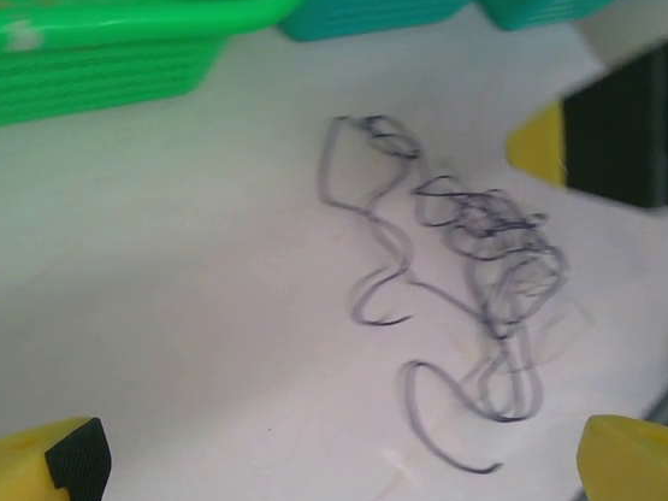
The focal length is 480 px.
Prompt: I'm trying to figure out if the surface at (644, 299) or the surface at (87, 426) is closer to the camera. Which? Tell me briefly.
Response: It looks like the surface at (87, 426) is nearer.

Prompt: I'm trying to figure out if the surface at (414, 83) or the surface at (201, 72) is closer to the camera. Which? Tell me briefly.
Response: It looks like the surface at (201, 72) is nearer.

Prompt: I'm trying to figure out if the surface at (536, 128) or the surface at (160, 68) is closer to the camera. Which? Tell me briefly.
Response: It looks like the surface at (536, 128) is nearer.

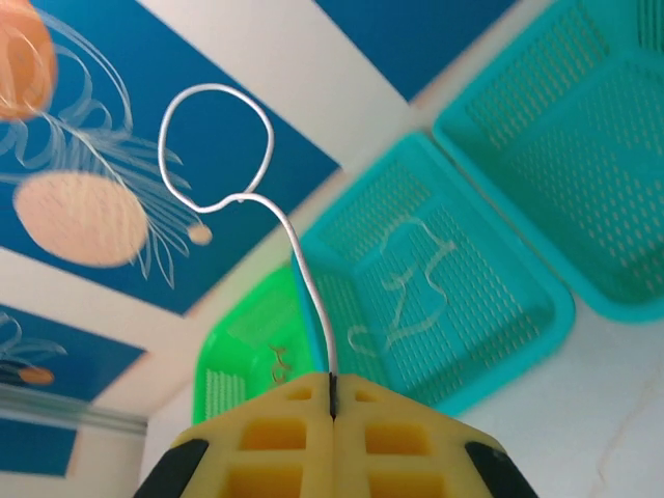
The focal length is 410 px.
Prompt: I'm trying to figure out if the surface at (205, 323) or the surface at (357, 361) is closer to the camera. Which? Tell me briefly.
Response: It looks like the surface at (357, 361) is nearer.

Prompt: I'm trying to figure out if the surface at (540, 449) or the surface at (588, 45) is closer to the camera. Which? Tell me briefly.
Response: It looks like the surface at (540, 449) is nearer.

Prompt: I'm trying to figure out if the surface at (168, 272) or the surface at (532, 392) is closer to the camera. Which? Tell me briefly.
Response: It looks like the surface at (532, 392) is nearer.

